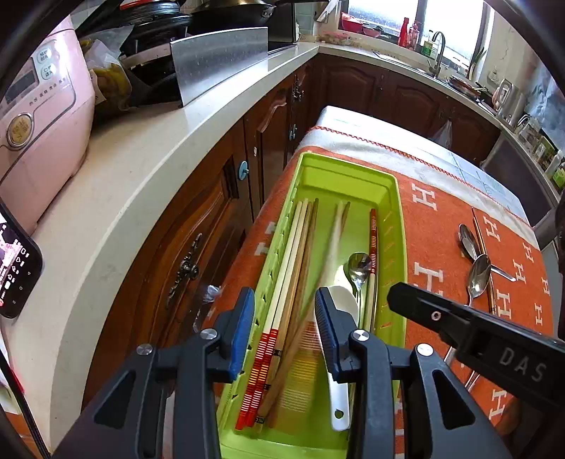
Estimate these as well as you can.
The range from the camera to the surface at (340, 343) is 7.3cm.
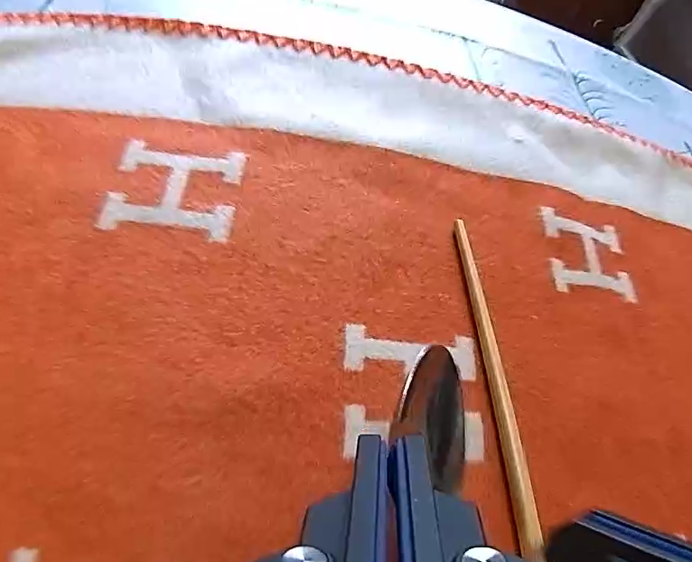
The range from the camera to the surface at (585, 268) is 22.5cm.
